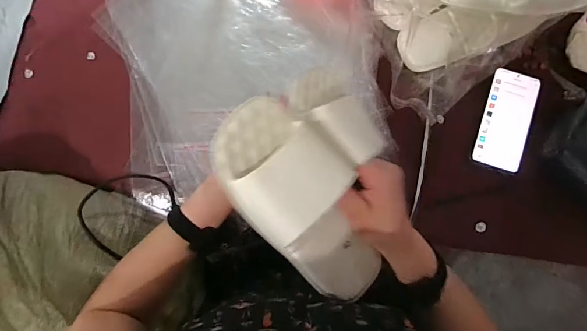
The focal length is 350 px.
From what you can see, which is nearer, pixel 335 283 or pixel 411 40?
pixel 335 283

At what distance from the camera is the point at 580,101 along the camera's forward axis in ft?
1.682

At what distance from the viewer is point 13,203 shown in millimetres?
490

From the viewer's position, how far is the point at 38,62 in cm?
58.4

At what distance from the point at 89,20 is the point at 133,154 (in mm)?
247

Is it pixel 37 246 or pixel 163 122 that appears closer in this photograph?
pixel 37 246

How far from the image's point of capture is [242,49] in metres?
0.571

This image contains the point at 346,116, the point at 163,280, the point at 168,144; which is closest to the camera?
the point at 346,116

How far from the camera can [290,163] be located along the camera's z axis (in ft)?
1.029

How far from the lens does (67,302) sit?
444 mm

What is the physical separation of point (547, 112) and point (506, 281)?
0.913 metres

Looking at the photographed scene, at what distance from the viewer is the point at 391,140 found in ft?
1.804

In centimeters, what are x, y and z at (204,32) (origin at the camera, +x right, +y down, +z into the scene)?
(-14.3, -21.4, 56.7)

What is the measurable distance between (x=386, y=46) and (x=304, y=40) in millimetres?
136

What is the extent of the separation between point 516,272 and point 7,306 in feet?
4.619

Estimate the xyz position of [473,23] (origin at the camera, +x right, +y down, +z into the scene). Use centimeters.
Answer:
(28.6, -22.6, 56.1)

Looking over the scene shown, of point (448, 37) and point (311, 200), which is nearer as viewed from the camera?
point (311, 200)

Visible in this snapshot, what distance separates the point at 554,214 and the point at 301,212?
0.456m

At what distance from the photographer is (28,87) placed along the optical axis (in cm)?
58.2

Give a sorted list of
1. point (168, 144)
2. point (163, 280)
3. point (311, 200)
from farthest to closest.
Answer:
point (168, 144) > point (163, 280) > point (311, 200)

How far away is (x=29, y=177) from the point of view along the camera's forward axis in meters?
0.518

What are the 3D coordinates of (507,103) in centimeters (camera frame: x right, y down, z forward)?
(33.7, -9.8, 55.4)

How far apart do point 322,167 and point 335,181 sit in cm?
1.7
